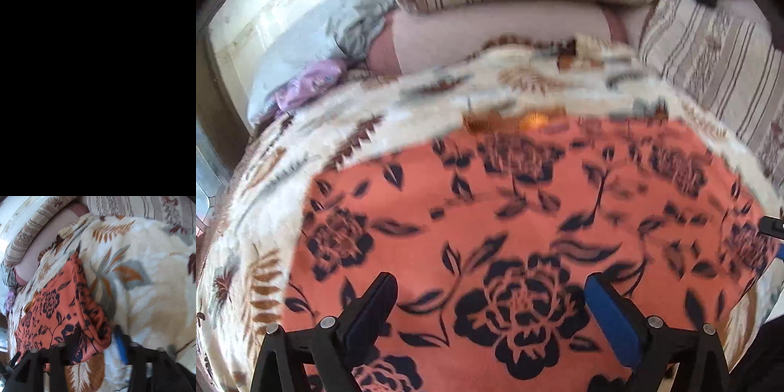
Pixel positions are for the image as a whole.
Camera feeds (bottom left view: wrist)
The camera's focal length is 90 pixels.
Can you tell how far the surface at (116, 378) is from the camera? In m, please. Approx. 0.093m
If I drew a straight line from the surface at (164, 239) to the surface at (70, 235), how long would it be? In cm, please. Approx. 43.3cm
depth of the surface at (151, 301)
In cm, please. Approx. 11.7cm
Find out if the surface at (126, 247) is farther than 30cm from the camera No
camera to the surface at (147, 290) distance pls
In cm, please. Approx. 12.5cm
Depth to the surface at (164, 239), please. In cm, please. Approx. 13.2cm
